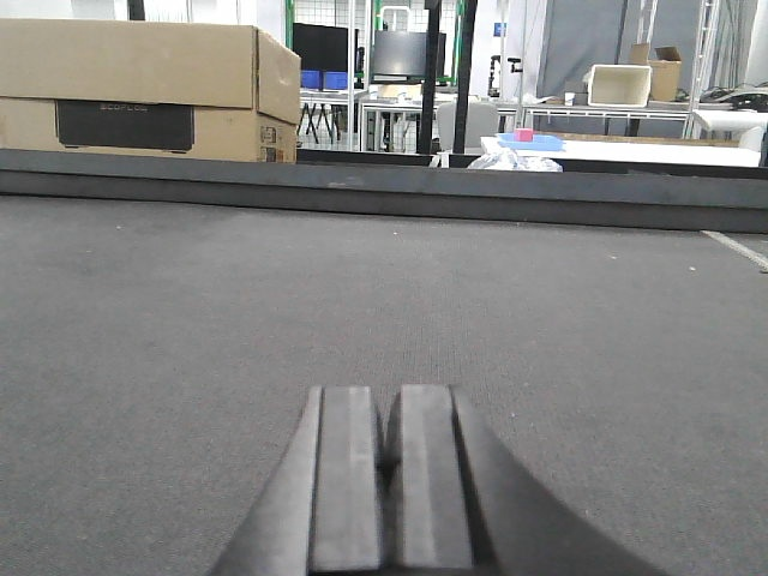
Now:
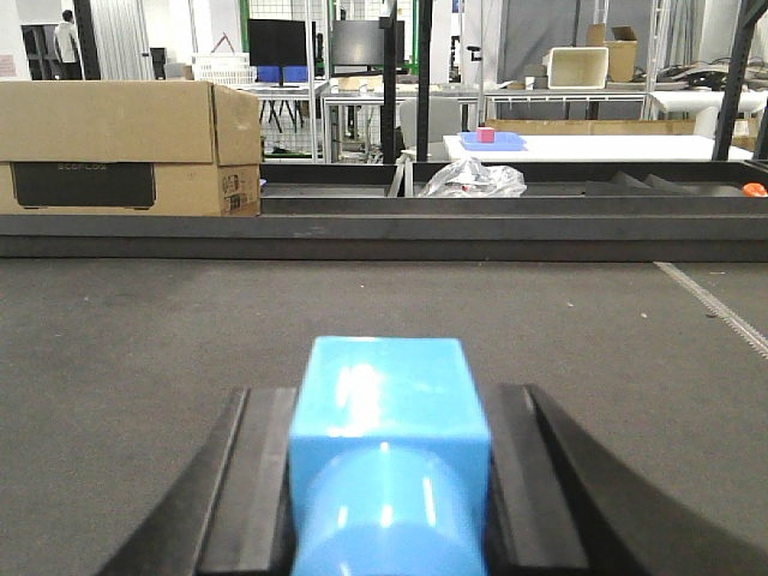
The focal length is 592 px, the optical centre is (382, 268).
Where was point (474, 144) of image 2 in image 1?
[512, 142]
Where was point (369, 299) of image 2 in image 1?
[402, 243]
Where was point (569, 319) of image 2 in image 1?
[612, 268]
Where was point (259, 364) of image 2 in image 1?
[288, 283]
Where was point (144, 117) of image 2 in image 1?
[188, 58]
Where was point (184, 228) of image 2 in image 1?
[219, 172]
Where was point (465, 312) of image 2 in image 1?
[501, 257]
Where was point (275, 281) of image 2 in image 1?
[307, 225]
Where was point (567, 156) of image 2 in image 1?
[607, 158]
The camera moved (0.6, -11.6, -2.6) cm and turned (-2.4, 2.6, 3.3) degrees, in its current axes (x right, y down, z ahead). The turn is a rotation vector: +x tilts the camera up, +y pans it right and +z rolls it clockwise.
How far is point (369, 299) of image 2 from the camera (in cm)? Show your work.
Same point in image 1: (402, 243)
Lens distortion: small
Corrected for the turn = (402, 243) rotated by (2.4, -2.6, -3.3) degrees = (373, 218)
Shift in y = 218 - 299 = -81 px
Pixels from centre = 218 - 268 = -50 px
Depth = (focal length · move down - pixels from centre · move ahead) / shift = (592 · (-11.6) - (-50) · (-2.6)) / (-81) = (-6867.2 - 130) / (-81) = -6997.2 / (-81) = 86.4 cm
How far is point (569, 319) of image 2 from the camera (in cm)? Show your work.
Same point in image 1: (612, 268)
Lens distortion: small
Corrected for the turn = (612, 268) rotated by (2.4, -2.6, -3.3) degrees = (581, 231)
Shift in y = 231 - 319 = -88 px
Pixels from centre = 231 - 268 = -37 px
Depth = (focal length · move down - pixels from centre · move ahead) / shift = (592 · (-11.6) - (-37) · (-2.6)) / (-88) = (-6867.2 - 96.2) / (-88) = -6963.4 / (-88) = 79.1 cm
